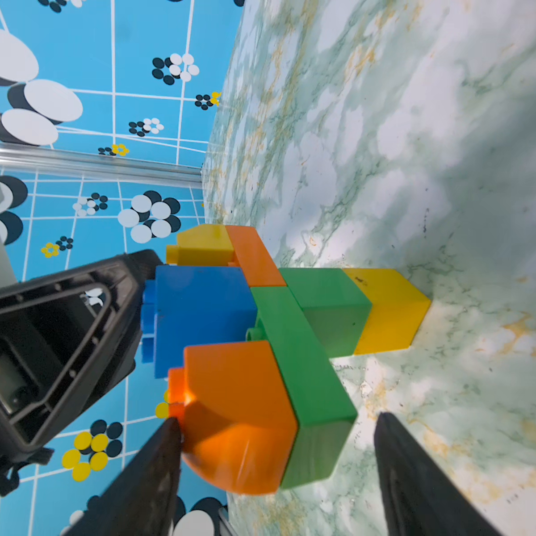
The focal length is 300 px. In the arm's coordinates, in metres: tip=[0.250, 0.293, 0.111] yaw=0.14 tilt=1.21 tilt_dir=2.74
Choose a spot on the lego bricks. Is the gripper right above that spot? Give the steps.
Lego bricks: pixel (232, 418)
Spot straight below the gripper: (272, 433)
Gap right in the image: about 0.013 m (as if seen from straight overhead; perspective puts the point's pixel left of the landing spot)
Gap up in the image: about 0.011 m
Image right, in the arm's axes = (cos(yaw), sin(yaw)) = (cos(0.14), sin(0.14)) = (0.990, 0.140)
Image up, in the arm's axes = (-sin(yaw), cos(yaw)) = (-0.140, 0.990)
Move = gap right * image right + gap up * image up = 0.013 * (0.990, 0.140) + 0.011 * (-0.140, 0.990) = (0.011, 0.013) m
New position = tip + move = (0.250, 0.293) + (0.011, 0.013) = (0.261, 0.306) m
Length of the move = sqrt(0.011^2 + 0.013^2) = 0.017 m
Lined up (within 0.02 m)? 0.017 < 0.02, so yes
